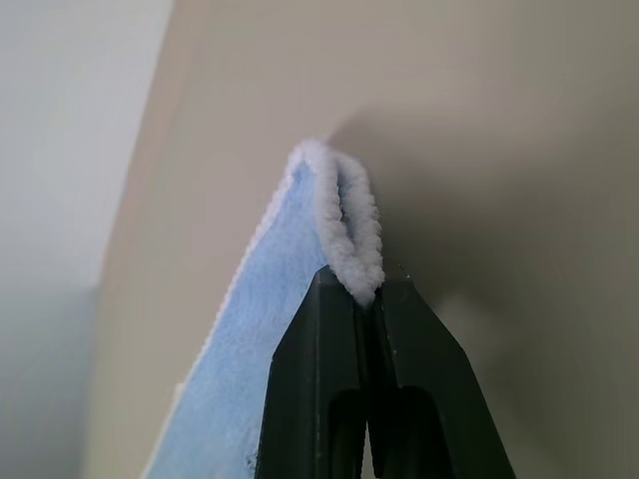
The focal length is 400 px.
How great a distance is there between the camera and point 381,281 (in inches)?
2.93

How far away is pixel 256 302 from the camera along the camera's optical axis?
0.444ft

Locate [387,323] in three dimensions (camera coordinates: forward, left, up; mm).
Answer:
(68, -13, -15)

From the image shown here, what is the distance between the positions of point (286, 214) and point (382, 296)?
1.94 inches

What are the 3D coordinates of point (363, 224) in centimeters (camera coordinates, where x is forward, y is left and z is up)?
(8.6, -1.1, 0.3)

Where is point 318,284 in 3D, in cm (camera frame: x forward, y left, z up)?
(7.4, -0.1, -0.9)

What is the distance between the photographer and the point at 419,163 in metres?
0.094

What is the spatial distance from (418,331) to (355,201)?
0.038m

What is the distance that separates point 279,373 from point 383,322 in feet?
0.065

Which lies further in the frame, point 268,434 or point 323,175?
point 323,175

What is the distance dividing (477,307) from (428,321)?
2.1 cm

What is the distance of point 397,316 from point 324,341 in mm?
14

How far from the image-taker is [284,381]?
6.2 centimetres

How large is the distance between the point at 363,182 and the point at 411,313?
3.9cm

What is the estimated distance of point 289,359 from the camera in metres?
0.064

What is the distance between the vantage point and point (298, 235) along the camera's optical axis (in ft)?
0.351

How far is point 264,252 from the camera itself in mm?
124

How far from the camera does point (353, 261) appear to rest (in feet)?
0.256

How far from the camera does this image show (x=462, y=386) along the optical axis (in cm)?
6.0
